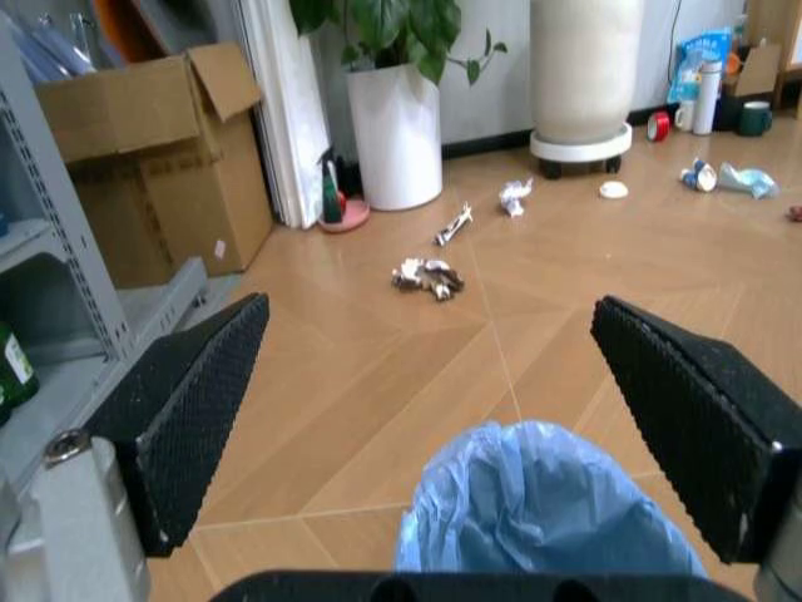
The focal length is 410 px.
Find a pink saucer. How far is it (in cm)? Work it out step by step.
Pixel: (357, 212)
Edge pixels: (326, 231), (366, 205)
Apparent span = √((366 − 326)² + (231 − 205)²) = 48 px
True span ≈ 20.0 cm
Depth = focal length × true span / apparent span = 410 × 20.0 / 48 = 170.8 cm
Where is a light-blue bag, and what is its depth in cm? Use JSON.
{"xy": [521, 498], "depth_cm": 39.5}
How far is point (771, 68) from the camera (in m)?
1.659
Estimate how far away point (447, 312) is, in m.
1.058
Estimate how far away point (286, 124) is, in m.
1.544
